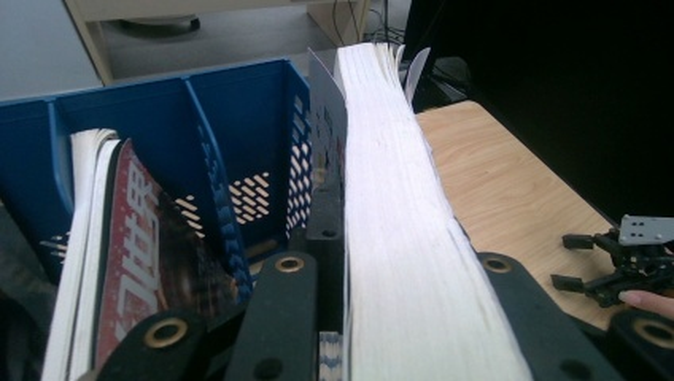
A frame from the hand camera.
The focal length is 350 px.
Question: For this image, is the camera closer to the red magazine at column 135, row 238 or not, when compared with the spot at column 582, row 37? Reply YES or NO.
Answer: YES.

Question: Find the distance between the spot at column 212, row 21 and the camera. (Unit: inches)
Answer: About 75.3 inches.

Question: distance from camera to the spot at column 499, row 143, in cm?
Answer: About 69.9 centimeters.

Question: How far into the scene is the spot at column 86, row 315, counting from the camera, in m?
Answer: About 0.154 meters.

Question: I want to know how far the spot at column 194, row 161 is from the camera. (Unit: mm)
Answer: About 313 millimeters.

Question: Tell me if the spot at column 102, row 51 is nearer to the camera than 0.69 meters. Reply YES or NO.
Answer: NO.

